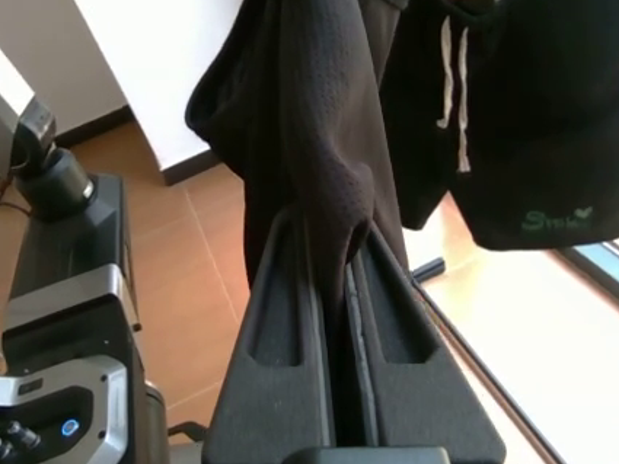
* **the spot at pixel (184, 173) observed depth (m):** 2.0
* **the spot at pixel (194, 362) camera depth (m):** 1.3
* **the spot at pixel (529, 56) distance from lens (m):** 0.5
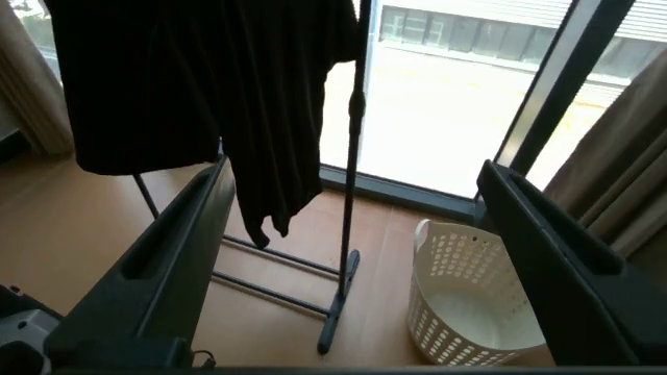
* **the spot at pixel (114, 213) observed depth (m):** 1.4
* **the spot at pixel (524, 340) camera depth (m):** 0.9
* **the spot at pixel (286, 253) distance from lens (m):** 1.3
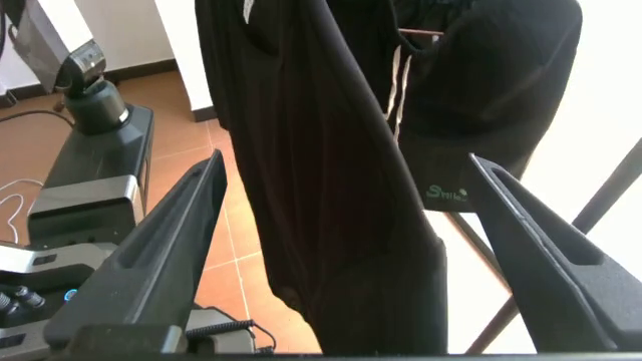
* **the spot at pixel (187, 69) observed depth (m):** 1.7
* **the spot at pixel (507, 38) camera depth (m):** 0.4
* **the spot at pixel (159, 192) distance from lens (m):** 1.5
